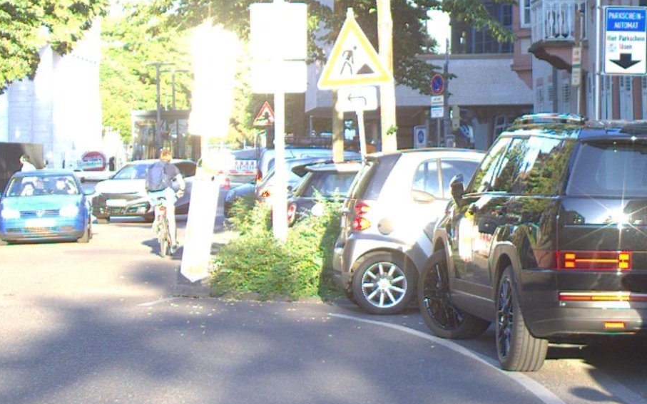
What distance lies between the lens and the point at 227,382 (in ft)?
53.6

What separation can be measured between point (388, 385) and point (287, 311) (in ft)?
24.7

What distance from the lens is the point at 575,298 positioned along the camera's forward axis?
51.5ft

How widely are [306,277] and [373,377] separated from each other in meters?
9.04

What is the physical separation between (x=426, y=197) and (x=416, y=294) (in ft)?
3.00

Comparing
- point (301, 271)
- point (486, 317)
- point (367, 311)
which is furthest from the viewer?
point (301, 271)

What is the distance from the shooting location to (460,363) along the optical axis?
699 inches

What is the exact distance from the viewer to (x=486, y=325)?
1920cm

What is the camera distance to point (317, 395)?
50.7ft

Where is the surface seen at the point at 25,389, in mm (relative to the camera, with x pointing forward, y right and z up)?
(15698, -1918, -1200)

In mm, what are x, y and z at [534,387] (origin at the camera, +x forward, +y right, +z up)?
(15969, 1377, -1201)

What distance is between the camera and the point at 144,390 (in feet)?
51.2

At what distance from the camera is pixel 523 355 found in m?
16.9

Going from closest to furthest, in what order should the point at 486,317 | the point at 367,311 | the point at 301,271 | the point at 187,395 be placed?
the point at 187,395 → the point at 486,317 → the point at 367,311 → the point at 301,271

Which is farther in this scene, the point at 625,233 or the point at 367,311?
the point at 367,311

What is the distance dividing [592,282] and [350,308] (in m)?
8.69

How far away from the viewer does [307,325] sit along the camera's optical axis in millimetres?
21261

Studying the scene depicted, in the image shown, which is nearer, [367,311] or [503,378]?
[503,378]

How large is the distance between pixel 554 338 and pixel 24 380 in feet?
11.6

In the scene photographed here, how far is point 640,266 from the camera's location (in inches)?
618

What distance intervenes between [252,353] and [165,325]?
2.87 meters

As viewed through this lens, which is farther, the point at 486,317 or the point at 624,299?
the point at 486,317

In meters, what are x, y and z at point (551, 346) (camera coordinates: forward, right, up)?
(16.36, 1.52, -0.96)
